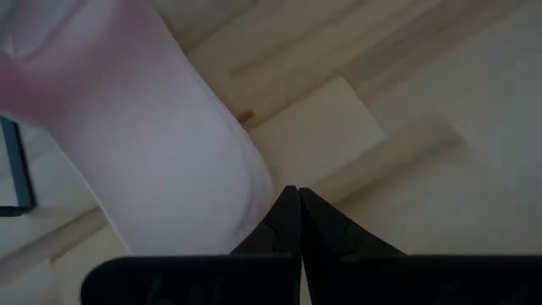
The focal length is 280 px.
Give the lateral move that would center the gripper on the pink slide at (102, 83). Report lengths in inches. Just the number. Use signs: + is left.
+4.5
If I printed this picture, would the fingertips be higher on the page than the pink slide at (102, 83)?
no
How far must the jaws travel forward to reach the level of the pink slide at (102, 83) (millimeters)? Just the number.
73
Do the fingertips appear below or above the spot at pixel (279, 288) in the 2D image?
above
